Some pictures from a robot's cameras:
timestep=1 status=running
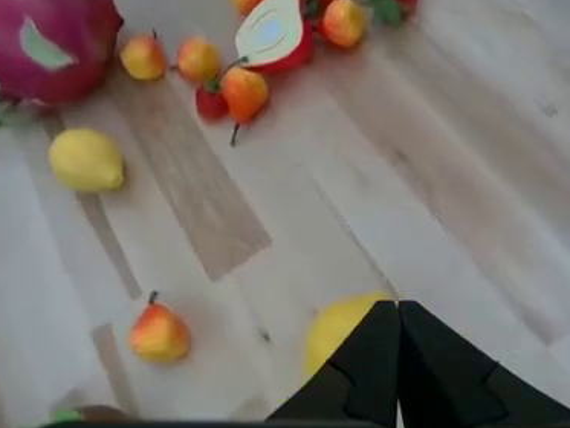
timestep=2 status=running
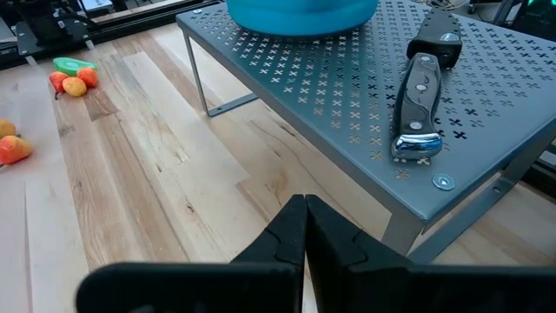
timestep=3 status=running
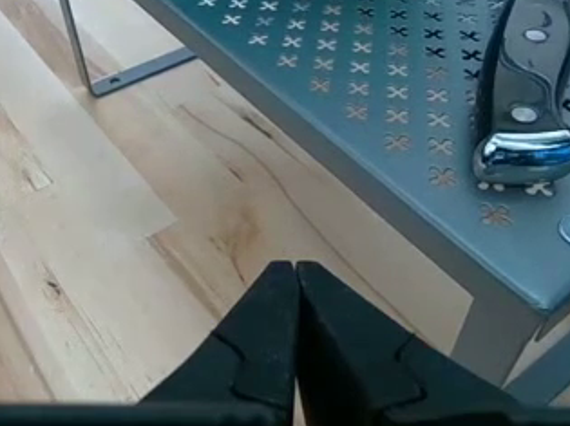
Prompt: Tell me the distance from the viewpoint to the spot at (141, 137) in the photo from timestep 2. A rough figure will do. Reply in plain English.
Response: 38 centimetres, roughly.

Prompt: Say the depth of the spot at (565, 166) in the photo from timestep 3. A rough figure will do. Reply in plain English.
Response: 14 centimetres, roughly.

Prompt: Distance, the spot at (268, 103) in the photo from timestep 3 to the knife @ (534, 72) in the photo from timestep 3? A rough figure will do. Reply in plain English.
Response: About 7 centimetres apart.

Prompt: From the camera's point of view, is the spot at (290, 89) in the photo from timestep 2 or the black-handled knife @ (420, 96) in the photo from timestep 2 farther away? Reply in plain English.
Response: Farther: the spot at (290, 89) in the photo from timestep 2

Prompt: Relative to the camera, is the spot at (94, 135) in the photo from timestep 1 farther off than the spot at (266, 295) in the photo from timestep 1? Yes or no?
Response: yes

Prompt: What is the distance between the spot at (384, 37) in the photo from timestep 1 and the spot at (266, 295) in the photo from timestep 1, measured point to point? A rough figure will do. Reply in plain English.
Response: Around 19 centimetres.

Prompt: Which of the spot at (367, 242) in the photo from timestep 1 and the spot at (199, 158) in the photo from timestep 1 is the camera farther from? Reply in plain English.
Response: the spot at (199, 158) in the photo from timestep 1

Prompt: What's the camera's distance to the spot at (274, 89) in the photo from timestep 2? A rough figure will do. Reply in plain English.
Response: The camera is 20 centimetres from the spot at (274, 89) in the photo from timestep 2.

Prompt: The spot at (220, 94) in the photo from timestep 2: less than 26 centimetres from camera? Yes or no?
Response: no

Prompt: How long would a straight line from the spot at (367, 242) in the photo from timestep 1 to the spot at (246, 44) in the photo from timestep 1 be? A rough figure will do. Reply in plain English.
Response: I get 16 centimetres.

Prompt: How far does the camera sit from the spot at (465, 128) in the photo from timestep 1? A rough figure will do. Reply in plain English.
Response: 30 centimetres.

